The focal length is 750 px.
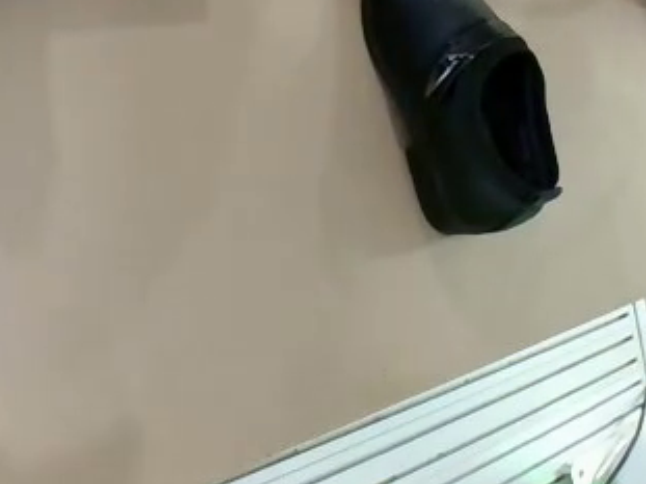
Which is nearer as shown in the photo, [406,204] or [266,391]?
[266,391]

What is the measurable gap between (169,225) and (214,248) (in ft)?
0.110

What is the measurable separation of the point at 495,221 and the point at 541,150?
0.061 metres

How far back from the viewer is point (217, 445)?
18.14 inches

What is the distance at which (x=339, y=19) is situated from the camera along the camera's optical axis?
21.70 inches

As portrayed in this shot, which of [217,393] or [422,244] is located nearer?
[217,393]

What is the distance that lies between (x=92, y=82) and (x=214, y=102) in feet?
0.273

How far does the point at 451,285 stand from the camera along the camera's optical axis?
0.576m

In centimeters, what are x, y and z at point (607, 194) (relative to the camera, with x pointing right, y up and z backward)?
(27.0, 5.1, -69.0)

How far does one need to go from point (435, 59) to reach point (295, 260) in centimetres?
17.0

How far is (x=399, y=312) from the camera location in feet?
1.797

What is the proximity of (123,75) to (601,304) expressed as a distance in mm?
463

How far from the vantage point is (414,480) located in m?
0.700

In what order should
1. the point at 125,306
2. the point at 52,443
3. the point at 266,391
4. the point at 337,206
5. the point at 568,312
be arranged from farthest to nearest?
the point at 568,312 > the point at 337,206 > the point at 266,391 > the point at 125,306 > the point at 52,443

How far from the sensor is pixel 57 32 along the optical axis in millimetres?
441

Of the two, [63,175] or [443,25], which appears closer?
[63,175]

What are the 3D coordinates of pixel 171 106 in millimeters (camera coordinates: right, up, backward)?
(-98, 87, -476)

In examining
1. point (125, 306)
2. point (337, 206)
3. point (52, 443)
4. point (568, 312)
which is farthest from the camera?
point (568, 312)

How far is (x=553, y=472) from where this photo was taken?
0.794 meters

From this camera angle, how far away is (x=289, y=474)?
63.6 centimetres

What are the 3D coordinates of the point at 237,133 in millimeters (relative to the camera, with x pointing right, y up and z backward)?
(-57, 72, -498)

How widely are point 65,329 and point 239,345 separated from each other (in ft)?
0.373

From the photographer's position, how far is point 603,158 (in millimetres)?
693
